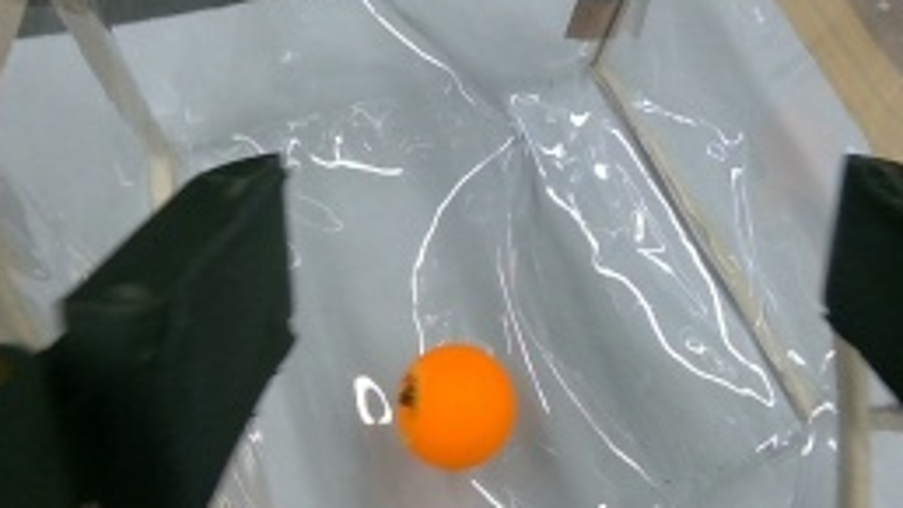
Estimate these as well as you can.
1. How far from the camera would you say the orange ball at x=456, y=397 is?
The depth is 26.4 centimetres.
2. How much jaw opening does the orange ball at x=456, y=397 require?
4.2 centimetres wide.
